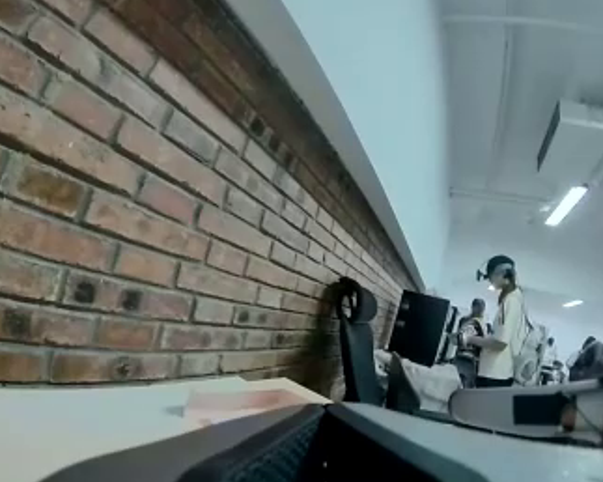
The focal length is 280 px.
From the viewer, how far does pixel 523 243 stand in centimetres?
341.7

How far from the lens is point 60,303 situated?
1.035ft

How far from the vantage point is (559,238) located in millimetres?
3143

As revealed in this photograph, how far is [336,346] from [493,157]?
292.2 centimetres

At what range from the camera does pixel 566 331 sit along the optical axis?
3276mm

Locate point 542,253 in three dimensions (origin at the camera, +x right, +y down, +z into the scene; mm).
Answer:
(3510, 132, 3337)

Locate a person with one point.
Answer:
[504, 320]

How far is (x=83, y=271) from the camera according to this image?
341mm

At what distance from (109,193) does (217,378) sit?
0.453m

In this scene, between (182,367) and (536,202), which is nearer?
(182,367)

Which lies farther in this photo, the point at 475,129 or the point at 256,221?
the point at 475,129

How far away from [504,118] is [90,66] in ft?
10.227

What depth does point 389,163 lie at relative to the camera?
3.160 feet

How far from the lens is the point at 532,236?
3.321 meters

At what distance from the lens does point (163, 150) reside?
427 millimetres

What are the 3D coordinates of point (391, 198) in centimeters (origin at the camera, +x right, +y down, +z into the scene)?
(33.9, -16.2, 103.6)

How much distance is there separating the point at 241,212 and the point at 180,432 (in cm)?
42.7

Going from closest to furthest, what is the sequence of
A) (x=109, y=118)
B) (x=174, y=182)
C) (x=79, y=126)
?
1. (x=79, y=126)
2. (x=109, y=118)
3. (x=174, y=182)
